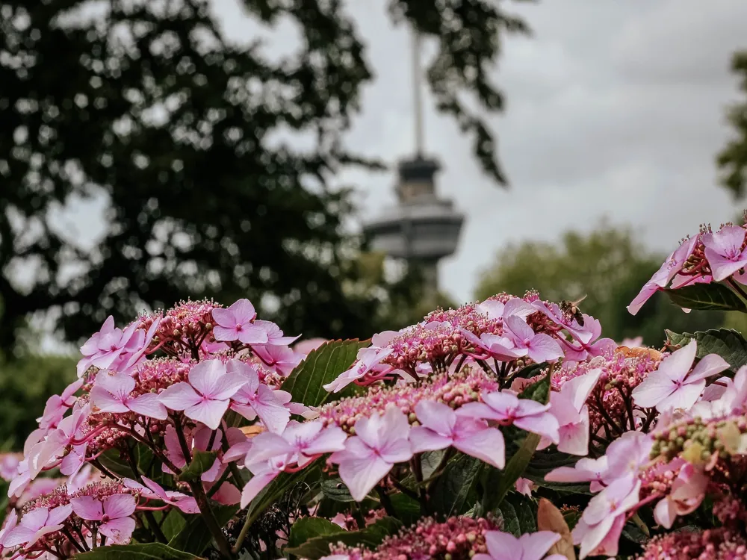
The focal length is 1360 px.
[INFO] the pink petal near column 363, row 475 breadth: 20 millimetres
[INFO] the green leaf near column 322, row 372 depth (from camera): 736 millimetres
